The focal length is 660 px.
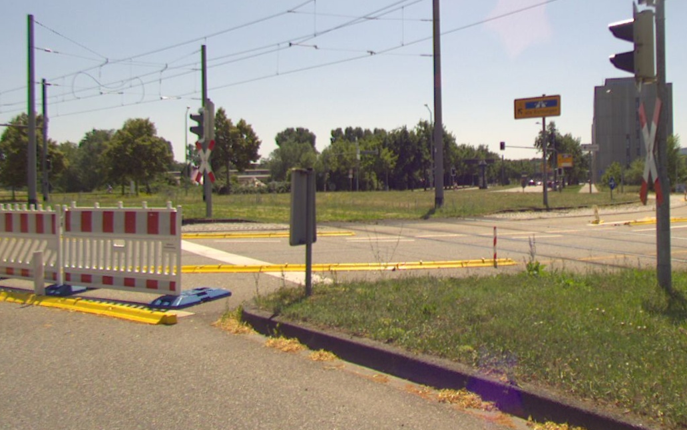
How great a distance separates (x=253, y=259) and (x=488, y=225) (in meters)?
8.25

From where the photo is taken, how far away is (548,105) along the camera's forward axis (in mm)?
23457

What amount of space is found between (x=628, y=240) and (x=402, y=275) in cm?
632

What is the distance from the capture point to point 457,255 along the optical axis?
1141 centimetres

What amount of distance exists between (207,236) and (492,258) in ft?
18.1

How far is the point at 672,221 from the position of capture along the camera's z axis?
730 inches

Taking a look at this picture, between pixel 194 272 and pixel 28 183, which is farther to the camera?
pixel 28 183

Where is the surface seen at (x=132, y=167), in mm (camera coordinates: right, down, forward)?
(-22762, -5188, 75944)

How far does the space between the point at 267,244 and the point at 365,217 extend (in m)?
7.70

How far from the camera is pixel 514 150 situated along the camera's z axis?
254 feet

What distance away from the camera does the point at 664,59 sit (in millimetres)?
7022

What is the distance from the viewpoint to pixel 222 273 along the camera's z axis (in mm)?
9789

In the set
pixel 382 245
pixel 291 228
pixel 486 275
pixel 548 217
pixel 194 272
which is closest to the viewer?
pixel 486 275

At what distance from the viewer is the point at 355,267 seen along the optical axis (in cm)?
953

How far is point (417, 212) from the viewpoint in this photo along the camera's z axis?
76.4ft

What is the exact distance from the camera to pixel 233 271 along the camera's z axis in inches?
386

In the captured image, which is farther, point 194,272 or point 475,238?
point 475,238

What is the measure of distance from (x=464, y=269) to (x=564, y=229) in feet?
25.8

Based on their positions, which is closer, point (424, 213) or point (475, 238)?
point (475, 238)

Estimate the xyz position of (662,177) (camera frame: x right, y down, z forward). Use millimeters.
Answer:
(35584, -3967, 70315)

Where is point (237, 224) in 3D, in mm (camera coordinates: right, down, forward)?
(-2764, 229, 18289)

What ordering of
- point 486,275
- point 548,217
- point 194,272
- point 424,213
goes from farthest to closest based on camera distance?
point 424,213 > point 548,217 > point 194,272 > point 486,275

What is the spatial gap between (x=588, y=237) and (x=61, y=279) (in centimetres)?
1031
